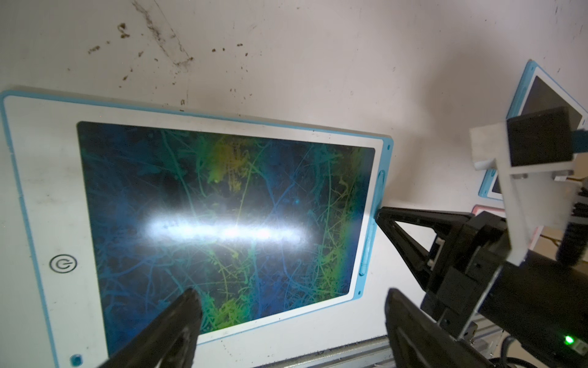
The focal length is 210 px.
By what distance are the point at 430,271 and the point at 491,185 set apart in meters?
0.24

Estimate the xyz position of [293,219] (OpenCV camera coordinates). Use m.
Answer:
(0.001, 0.032, 0.194)

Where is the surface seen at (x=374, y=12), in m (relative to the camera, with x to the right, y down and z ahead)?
(0.072, -0.139, 0.179)

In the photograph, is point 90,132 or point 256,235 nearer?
point 90,132

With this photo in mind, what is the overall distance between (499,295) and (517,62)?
0.30m

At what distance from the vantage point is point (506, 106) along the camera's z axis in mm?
292

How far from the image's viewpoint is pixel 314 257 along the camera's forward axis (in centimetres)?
21.6

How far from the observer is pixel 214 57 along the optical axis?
14.1 cm

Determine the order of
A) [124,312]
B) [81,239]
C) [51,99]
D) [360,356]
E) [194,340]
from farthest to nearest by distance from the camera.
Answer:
[360,356], [124,312], [81,239], [51,99], [194,340]

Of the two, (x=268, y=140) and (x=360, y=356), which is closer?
(x=268, y=140)

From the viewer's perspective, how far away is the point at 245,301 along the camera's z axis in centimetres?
19.6

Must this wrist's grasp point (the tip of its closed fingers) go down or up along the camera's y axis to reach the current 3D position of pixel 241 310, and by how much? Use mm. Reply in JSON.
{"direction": "down", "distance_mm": 64}

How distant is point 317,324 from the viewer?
0.814 feet

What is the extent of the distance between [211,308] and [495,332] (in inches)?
28.47

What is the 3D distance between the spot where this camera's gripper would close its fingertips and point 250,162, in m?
0.10

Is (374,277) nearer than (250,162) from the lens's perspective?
No

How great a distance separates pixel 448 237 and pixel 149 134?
0.787ft

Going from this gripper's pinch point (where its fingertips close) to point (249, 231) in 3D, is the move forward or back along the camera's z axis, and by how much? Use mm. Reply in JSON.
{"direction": "forward", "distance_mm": 84}

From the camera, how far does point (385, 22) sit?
0.610ft

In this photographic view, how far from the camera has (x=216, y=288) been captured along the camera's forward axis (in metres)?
0.18

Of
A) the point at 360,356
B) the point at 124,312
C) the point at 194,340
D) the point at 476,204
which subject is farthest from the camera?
the point at 476,204

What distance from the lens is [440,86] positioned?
0.23 meters

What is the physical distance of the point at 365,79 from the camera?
0.19 m

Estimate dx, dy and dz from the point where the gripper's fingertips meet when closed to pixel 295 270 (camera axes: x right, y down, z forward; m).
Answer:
(0.003, 0.033, 0.115)

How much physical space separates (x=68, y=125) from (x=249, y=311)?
19.1 centimetres

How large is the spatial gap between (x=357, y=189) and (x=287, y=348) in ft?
0.62

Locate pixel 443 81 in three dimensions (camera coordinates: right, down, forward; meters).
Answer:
(0.170, -0.107, 0.232)
